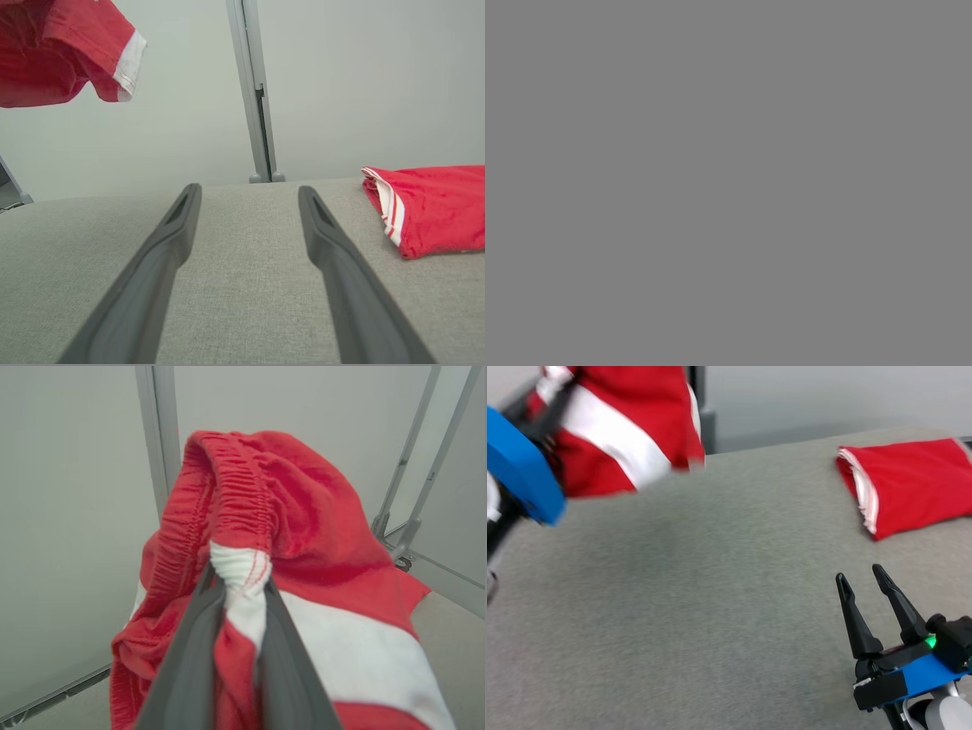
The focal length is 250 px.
Query: Along the optical axis, what's the offset from the spot at 315,30 to the spot at 192,176 in cm?
Result: 26
Query: I'd like to know which is nearer the camera: the grey post @ 254,101 or the spot at 316,237.
Result: spot at 316,237
Query: Distance from the spot at 294,240 to the grey post @ 254,101 in cm?
Result: 47
Query: So how far away from us is the spot at 378,106 in this picture in cm?
Result: 59
Query: Calculate the distance from the spot at 283,88 to the spot at 287,243. In cm, please.
Result: 46
